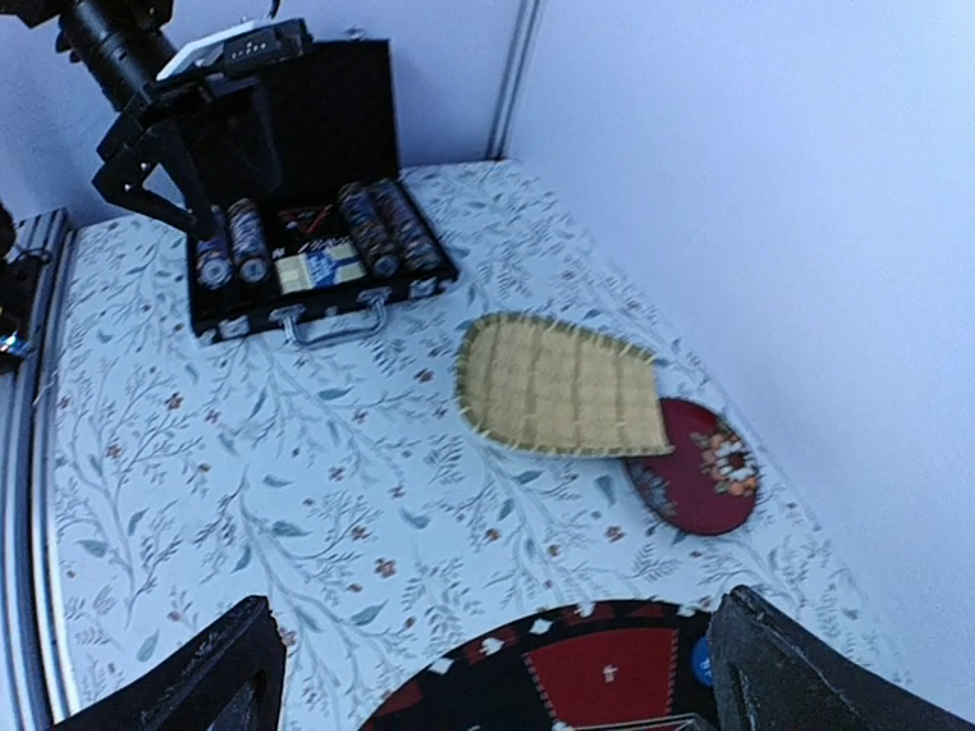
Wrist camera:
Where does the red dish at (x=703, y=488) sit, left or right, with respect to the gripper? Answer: right
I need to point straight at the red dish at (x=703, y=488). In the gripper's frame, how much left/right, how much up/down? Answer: 211 mm to the right / 226 mm down
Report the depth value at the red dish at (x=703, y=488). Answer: 473 mm
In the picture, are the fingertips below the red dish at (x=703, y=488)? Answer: yes
